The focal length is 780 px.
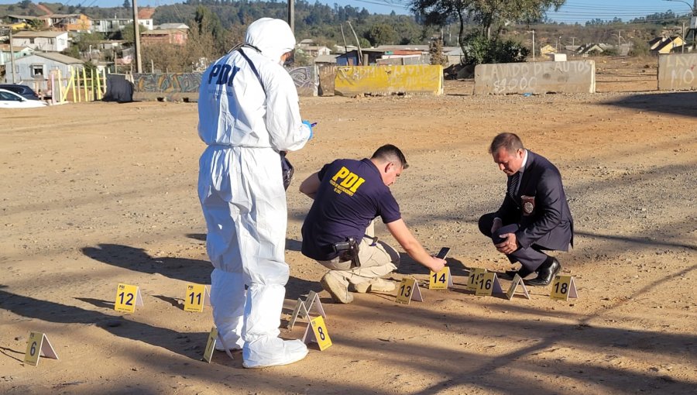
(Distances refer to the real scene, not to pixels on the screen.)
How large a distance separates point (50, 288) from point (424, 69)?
969 inches

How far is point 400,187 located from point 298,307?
6.32m

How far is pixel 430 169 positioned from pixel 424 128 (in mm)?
5656

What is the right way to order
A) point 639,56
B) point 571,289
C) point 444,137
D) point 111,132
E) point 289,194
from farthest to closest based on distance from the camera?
point 639,56 > point 111,132 > point 444,137 > point 289,194 > point 571,289

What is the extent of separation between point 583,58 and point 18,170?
51638 millimetres

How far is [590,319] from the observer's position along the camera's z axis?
5.78m

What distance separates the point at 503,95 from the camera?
2773 centimetres

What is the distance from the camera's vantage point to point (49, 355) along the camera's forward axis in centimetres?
520

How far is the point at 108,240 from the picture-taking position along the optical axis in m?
8.88

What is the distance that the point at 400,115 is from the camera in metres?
22.4

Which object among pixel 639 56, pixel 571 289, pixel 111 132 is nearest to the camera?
pixel 571 289

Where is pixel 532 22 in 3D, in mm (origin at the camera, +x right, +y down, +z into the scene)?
(11953, -11399, 50750)

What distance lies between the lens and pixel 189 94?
35.4m

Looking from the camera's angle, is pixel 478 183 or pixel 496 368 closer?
pixel 496 368

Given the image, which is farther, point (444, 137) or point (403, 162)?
point (444, 137)

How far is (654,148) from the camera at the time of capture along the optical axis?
585 inches

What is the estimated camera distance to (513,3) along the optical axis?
4650 centimetres

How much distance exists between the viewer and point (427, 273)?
24.0 feet

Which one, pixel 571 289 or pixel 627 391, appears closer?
pixel 627 391

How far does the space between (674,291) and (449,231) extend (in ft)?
9.76

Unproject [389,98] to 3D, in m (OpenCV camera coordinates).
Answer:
(1.53, -3.72, 29.39)

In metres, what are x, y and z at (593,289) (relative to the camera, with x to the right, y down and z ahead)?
(2.06, 0.77, 6.57)

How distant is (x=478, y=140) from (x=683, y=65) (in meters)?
12.8
